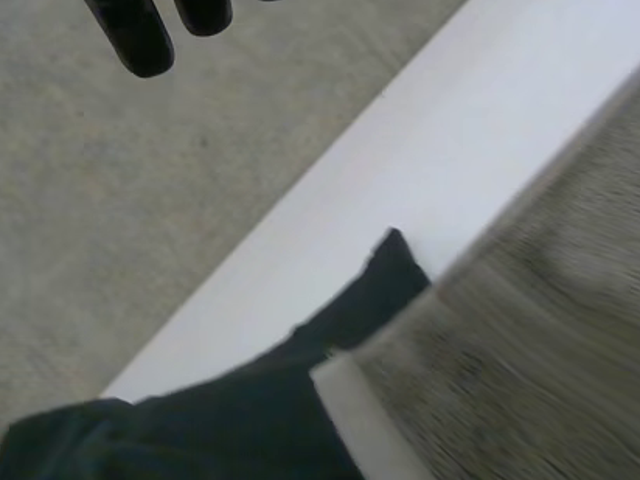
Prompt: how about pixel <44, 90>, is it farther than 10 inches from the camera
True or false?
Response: true

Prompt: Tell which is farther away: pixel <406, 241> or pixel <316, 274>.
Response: pixel <316, 274>

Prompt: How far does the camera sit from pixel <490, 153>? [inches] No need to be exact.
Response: 15 inches

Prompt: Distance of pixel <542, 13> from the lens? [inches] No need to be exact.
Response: 19 inches

